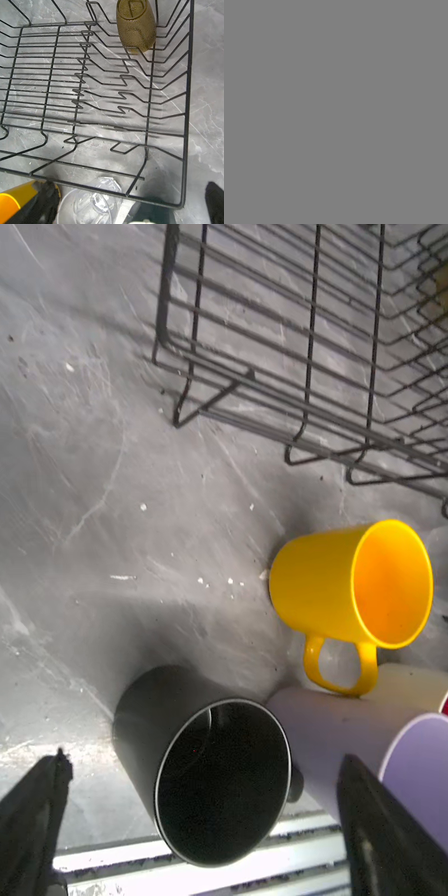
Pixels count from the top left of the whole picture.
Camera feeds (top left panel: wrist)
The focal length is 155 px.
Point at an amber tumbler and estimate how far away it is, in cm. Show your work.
Pixel: (135, 23)
Edges: (116, 26), (154, 17)
Apparent size = √((154 - 116)² + (26 - 17)²) = 39 px
Actual size ≈ 6.2 cm
Distance = focal length × actual size / apparent size = 155 × 6.2 / 39 = 24.6 cm
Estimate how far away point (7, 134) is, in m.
0.368
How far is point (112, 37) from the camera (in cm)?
35.4
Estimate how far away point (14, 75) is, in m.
0.392
